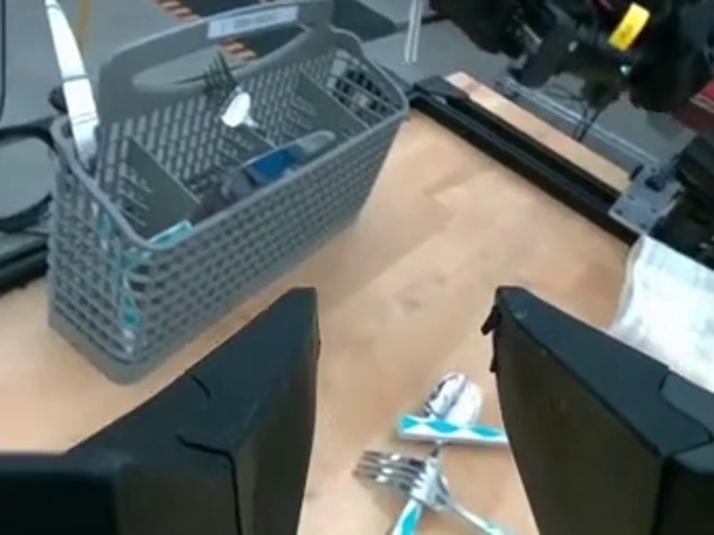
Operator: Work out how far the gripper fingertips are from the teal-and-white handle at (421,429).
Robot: The teal-and-white handle at (421,429) is 40.0 centimeters away.
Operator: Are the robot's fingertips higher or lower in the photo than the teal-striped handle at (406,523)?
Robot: The robot's fingertips are higher in the photo.
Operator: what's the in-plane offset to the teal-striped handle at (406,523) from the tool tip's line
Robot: The offset is 3.1 centimeters to the right and 27.6 centimeters down.
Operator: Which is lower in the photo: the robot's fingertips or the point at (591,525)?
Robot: The point at (591,525) is lower in the photo.
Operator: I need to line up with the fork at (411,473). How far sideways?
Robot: Should be 3.7 centimeters to the right.
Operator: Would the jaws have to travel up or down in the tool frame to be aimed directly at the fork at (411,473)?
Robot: In gripper coordinates, the vertical direction toward the fork at (411,473) is down.
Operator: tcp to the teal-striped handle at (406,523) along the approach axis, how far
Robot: About 23.5 centimeters.
